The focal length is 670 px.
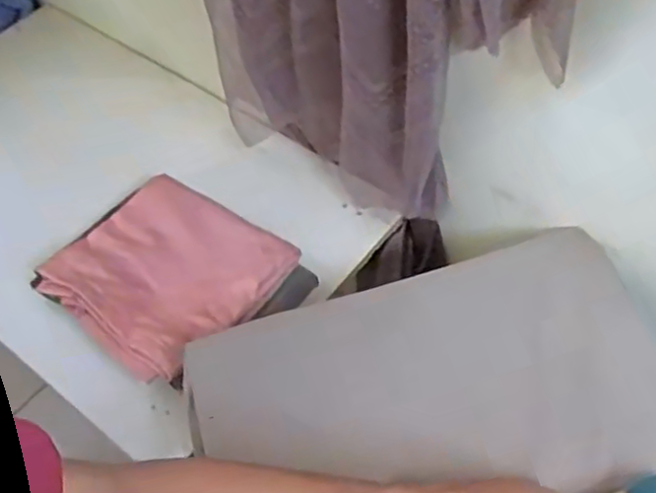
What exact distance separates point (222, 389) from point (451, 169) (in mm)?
363

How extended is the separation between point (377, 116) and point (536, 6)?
0.260m

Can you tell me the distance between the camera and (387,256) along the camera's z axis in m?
1.014

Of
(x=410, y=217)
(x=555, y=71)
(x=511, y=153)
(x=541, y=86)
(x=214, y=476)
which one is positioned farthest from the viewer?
(x=410, y=217)

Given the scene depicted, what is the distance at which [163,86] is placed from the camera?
3.621 ft

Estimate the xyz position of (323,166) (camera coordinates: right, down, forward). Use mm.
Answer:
(-6, -117, 980)

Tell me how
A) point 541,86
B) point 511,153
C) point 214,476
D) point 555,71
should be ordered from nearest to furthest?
point 214,476 → point 555,71 → point 541,86 → point 511,153

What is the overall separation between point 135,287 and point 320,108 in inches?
13.44

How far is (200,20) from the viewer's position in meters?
1.108

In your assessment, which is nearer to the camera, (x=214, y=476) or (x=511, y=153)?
(x=214, y=476)

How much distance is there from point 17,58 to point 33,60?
3.0 centimetres

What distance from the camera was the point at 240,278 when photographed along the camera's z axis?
2.796 feet

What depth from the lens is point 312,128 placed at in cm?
95.4

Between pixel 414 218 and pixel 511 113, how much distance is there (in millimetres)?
229

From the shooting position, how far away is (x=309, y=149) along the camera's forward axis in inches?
39.19

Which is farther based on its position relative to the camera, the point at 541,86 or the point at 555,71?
the point at 541,86

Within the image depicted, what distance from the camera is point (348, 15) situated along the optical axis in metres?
0.712

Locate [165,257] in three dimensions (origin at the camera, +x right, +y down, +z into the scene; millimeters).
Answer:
(-211, 15, 878)

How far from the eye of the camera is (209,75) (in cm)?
126.3

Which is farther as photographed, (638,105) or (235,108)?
(235,108)

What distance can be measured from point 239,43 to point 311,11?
0.397 feet

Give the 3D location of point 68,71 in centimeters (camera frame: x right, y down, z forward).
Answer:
(-43.8, -29.5, 113.4)

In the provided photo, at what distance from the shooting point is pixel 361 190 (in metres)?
0.960
